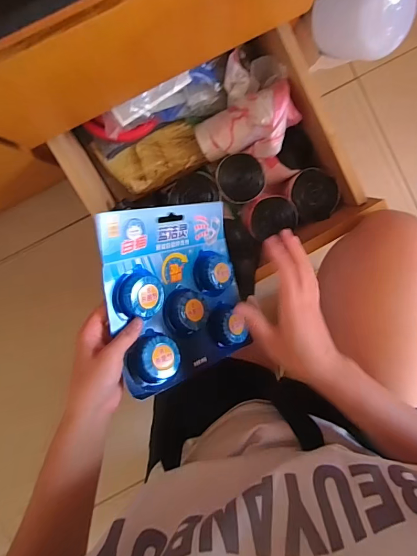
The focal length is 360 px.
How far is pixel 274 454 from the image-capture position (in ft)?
1.331

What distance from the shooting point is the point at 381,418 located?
1.300 ft

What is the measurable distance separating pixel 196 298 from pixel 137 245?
0.344 ft

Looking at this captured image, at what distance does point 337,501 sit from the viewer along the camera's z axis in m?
0.274

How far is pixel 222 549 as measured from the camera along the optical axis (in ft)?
0.845

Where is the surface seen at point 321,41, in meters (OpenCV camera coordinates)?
(0.183, -0.384, 0.539)

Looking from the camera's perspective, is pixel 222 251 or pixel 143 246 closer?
pixel 143 246

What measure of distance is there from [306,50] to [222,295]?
42.8 cm

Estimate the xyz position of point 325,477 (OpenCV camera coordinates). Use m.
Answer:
(0.089, 0.148, 0.291)

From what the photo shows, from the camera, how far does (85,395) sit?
398 millimetres

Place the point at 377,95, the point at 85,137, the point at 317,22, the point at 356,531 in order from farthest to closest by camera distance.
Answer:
the point at 377,95, the point at 85,137, the point at 317,22, the point at 356,531

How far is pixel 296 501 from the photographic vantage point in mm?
290

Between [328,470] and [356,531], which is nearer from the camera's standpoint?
[356,531]

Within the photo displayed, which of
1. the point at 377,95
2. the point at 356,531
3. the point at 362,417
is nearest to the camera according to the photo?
the point at 356,531

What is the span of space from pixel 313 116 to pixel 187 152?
0.739ft

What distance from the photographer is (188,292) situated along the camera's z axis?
476 millimetres

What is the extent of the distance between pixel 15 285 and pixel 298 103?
91.6 centimetres

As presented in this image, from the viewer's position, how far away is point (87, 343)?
414mm

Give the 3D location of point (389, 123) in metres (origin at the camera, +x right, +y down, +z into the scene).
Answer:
(0.420, -0.360, 0.786)

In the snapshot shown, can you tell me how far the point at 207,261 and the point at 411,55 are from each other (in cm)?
70.6

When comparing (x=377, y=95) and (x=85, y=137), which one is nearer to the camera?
(x=85, y=137)

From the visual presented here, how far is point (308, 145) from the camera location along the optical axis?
1.934 ft

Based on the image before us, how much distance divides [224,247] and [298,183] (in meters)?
0.168
